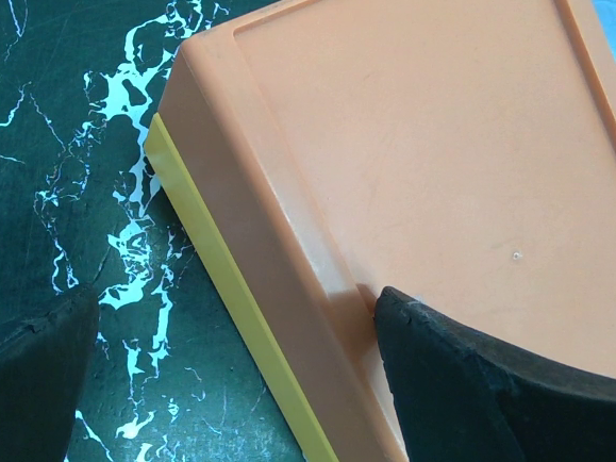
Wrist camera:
Can you confirm the orange box seen at (395, 141) lies to the right of the end effector? Format: JSON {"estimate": true}
Determine if the end effector, advanced 2 cm along its pointing direction, would still be short of the orange box seen at (395, 141). Format: JSON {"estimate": true}
